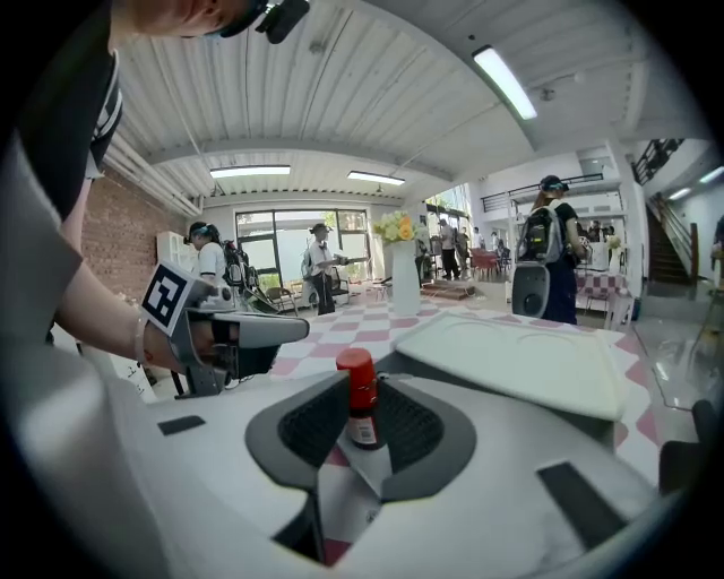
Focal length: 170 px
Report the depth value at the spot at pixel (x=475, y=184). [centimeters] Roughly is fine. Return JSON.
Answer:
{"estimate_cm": 421}
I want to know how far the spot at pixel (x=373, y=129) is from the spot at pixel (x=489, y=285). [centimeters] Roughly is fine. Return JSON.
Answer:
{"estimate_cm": 379}
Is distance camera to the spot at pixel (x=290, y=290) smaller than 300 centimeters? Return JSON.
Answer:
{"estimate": false}
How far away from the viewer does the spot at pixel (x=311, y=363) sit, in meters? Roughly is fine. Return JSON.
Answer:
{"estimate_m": 0.32}
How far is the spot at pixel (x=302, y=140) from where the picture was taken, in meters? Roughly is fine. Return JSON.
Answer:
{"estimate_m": 1.99}
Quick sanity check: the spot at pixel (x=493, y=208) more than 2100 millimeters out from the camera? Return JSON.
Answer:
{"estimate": true}
